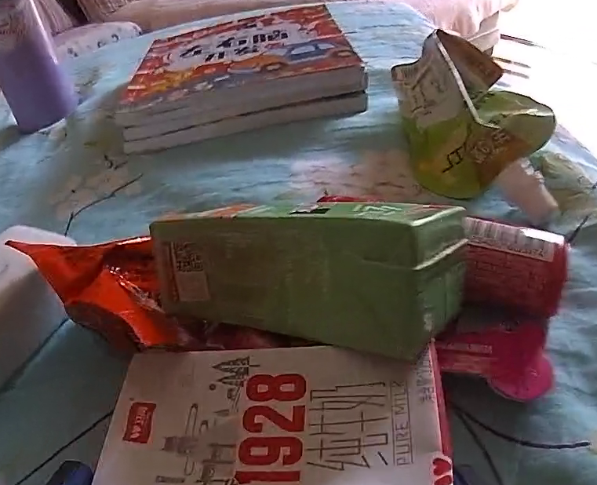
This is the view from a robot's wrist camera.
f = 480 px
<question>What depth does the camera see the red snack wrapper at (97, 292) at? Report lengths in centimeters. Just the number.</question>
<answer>13.6</answer>
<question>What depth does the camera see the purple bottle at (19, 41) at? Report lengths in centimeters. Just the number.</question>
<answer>34.5</answer>
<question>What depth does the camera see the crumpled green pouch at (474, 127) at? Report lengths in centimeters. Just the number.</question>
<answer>21.1</answer>
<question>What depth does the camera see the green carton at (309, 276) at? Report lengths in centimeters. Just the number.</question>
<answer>12.2</answer>
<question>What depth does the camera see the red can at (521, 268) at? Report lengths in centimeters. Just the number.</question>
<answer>13.9</answer>
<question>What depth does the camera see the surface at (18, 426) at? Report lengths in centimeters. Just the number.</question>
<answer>14.8</answer>
